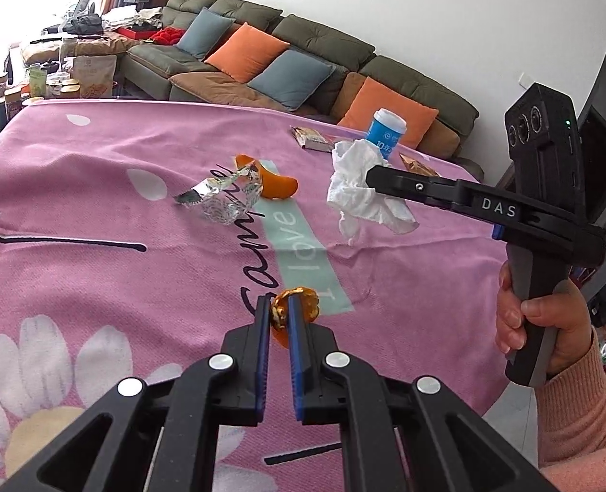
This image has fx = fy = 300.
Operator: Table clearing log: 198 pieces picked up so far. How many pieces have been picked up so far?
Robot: 198 pieces
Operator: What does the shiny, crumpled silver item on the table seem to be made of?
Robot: It seems to be made of thin foil.
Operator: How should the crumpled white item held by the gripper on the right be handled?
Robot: Grip it gently but securely so it doesn't tear or slip out.
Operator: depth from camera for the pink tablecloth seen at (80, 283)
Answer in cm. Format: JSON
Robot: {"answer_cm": 13.5}
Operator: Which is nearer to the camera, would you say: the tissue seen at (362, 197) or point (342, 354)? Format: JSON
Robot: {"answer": "point (342, 354)"}
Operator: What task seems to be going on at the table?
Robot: Clearing up scraps with hand-held grippers
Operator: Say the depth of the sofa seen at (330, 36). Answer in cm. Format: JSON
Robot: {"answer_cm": 143.5}
